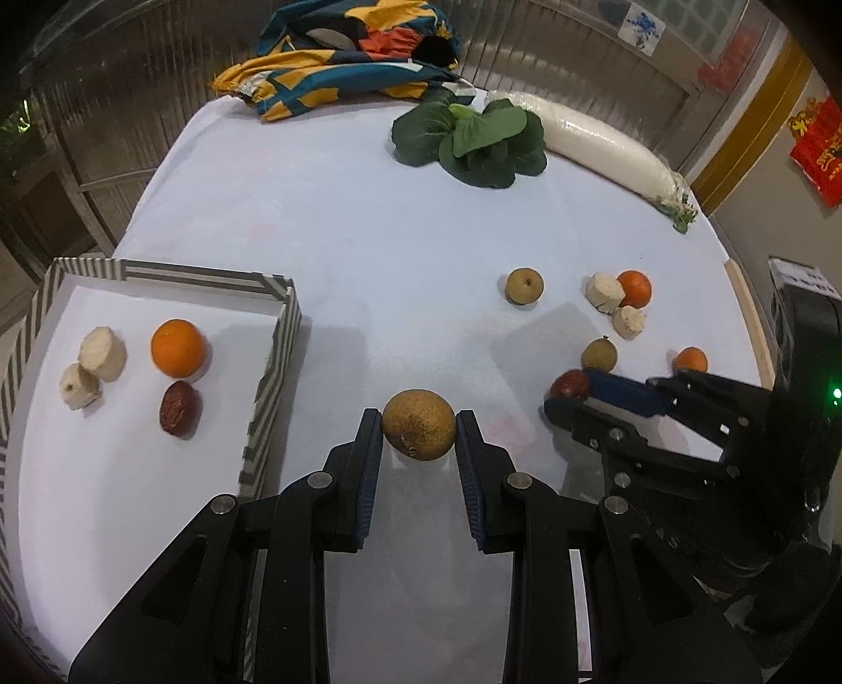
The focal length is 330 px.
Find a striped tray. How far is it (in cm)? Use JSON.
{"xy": [206, 281], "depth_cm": 14.9}
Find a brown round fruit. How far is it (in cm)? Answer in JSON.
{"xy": [419, 423], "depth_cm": 10.8}
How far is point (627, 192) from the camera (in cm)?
33.4
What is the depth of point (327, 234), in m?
0.208
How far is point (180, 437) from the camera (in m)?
0.134
